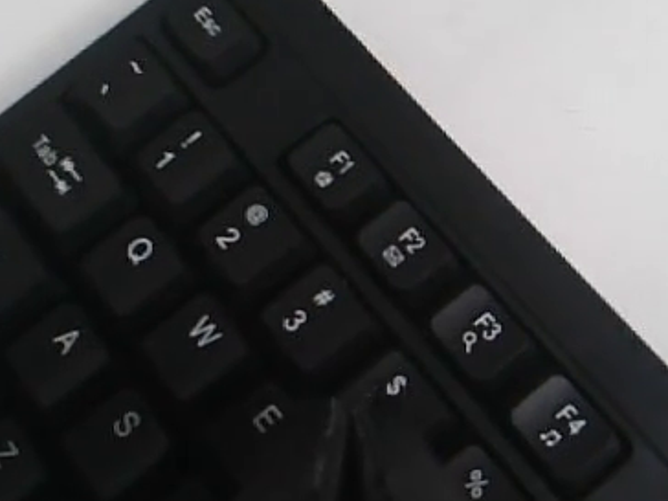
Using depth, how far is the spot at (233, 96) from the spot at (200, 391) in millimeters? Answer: 53
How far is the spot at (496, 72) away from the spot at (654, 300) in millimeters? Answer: 54
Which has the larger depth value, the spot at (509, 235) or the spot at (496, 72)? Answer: spot at (496, 72)
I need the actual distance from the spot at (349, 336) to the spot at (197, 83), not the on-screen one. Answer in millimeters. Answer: 55
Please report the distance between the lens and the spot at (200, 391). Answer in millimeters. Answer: 147
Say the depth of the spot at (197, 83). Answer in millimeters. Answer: 164
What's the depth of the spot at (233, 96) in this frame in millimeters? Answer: 163
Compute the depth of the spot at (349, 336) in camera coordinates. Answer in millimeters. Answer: 146
